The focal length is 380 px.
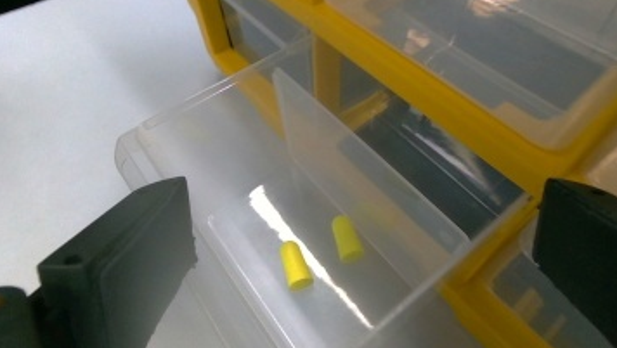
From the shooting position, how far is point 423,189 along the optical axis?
0.234 metres

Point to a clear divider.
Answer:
(361, 177)

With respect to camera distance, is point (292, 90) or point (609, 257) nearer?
point (609, 257)

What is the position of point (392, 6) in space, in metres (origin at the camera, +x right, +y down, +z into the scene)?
(0.032, -0.064, 0.140)

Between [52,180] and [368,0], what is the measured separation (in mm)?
245

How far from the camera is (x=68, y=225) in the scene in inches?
9.75

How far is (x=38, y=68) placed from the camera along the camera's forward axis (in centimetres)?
33.8

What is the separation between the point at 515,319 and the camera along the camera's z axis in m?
0.175

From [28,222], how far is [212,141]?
0.157m

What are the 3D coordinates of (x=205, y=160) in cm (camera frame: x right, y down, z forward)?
(-5.0, -0.7, 18.8)

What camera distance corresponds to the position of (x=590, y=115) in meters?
0.098

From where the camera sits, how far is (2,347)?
0.051 metres

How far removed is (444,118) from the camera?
5.30 inches

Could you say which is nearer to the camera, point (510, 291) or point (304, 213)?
point (510, 291)

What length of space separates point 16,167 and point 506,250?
0.318 m

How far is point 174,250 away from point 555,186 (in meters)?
0.085

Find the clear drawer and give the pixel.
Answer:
[179,142]

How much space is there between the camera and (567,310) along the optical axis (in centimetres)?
14.6

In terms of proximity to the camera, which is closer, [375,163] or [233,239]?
[375,163]
